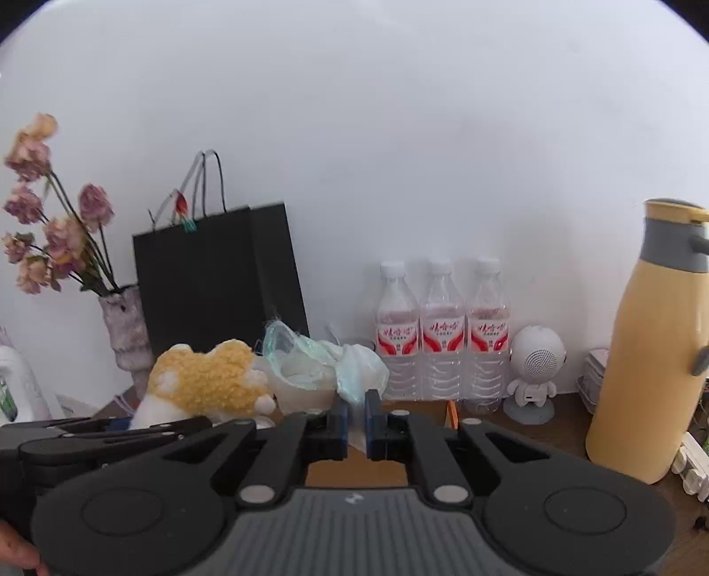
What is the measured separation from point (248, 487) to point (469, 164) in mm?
441

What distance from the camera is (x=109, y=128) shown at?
46.6 centimetres

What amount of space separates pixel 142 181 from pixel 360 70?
1.441 ft

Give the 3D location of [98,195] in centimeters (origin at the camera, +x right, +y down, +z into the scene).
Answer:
(-39.3, -18.9, 36.2)

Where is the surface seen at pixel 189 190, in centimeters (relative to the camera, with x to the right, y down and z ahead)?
(-27.7, -21.4, 47.0)

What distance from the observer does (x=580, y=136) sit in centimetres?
33.1

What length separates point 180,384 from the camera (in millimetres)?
207

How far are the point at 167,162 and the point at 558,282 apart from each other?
0.668 metres

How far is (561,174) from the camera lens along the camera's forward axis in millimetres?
359

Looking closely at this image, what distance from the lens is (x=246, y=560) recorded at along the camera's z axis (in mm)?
38

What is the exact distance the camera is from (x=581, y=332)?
1.383ft

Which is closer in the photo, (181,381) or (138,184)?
(181,381)

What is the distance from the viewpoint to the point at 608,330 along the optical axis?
1.342 ft

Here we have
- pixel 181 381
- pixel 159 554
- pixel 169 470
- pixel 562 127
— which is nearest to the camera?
pixel 159 554

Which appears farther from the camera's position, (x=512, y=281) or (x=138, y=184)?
(x=138, y=184)

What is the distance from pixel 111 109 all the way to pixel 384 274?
2.264 ft

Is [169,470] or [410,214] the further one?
[410,214]

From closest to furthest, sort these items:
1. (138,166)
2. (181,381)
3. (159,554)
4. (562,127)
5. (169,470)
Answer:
(159,554) → (169,470) → (181,381) → (562,127) → (138,166)

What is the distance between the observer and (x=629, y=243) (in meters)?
0.361

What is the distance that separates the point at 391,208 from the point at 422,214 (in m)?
0.043

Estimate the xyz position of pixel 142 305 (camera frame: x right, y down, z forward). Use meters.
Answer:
(-0.339, -0.021, 0.444)

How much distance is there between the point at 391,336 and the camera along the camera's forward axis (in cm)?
43.3

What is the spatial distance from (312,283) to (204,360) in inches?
11.12
